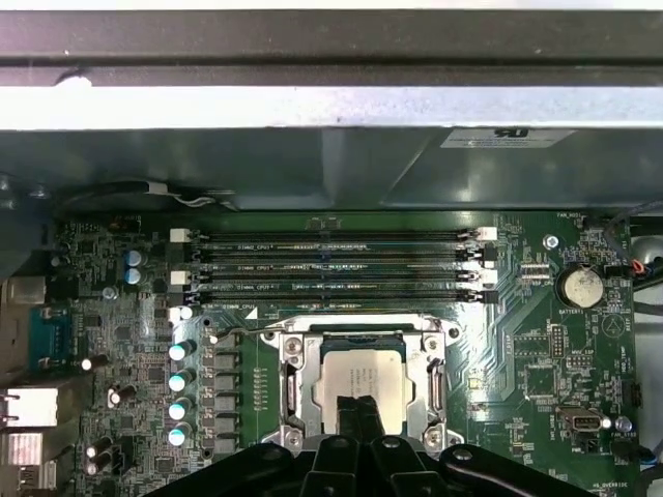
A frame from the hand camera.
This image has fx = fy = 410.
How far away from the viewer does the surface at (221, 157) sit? about 128 millimetres
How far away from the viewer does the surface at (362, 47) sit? about 63 millimetres
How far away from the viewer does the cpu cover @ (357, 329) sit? about 207 millimetres
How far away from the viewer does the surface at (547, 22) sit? about 63 millimetres
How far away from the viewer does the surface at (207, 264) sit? about 207 millimetres
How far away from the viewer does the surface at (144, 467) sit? about 205 millimetres
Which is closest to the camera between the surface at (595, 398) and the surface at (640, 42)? the surface at (640, 42)
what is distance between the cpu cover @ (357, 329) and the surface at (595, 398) about 129 millimetres
